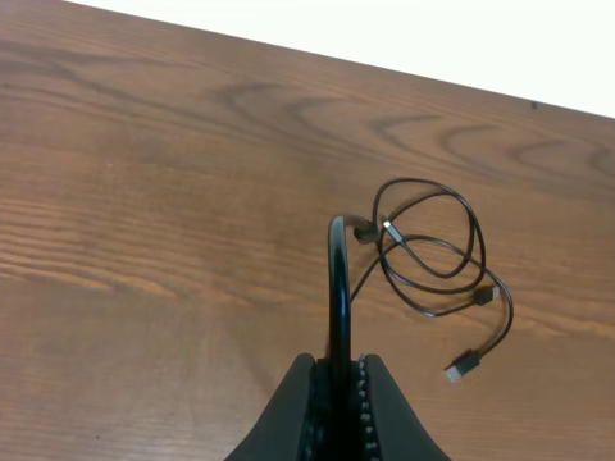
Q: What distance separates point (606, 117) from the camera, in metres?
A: 0.615 metres
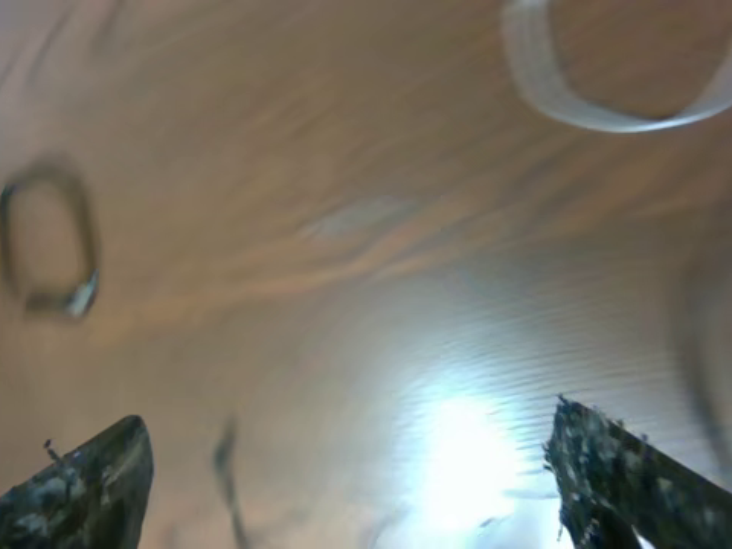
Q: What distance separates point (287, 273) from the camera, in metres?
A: 0.379 metres
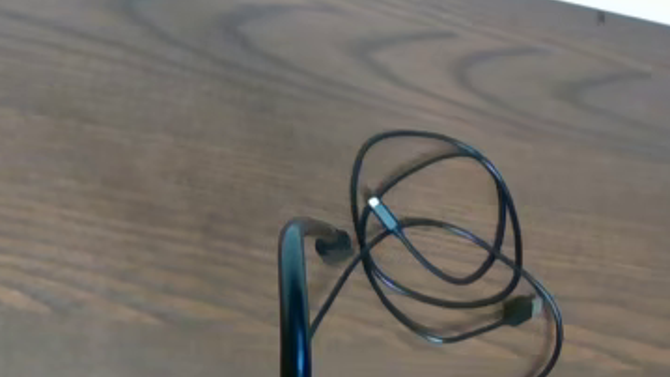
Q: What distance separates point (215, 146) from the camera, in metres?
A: 0.461 metres
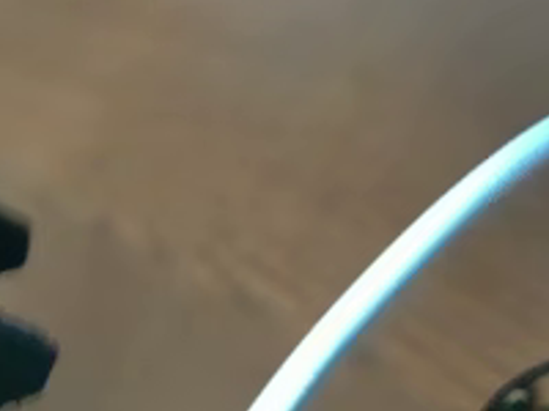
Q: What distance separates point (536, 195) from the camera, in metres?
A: 0.445 metres
